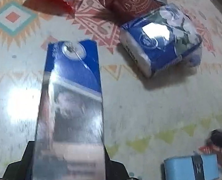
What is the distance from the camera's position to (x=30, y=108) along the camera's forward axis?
13.3 centimetres

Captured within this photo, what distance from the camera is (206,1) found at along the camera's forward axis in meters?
0.402

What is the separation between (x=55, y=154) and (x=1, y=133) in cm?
6.2

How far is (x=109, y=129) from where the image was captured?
149mm

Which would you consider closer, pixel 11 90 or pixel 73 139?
pixel 73 139

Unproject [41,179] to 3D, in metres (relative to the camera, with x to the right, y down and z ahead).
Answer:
(-0.029, 0.039, 0.073)

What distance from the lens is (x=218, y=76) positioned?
249 mm

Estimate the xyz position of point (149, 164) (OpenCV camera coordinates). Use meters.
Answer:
(0.034, 0.059, 0.147)

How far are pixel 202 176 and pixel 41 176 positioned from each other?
135 millimetres

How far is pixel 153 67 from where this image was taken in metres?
0.172

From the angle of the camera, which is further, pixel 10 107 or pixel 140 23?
pixel 140 23

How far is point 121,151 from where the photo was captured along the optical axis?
144mm

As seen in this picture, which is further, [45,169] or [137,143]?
[137,143]

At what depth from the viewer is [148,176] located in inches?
5.58

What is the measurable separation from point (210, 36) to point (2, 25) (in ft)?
1.050

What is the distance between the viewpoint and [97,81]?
10.6 cm

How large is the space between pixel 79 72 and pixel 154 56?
0.092 m
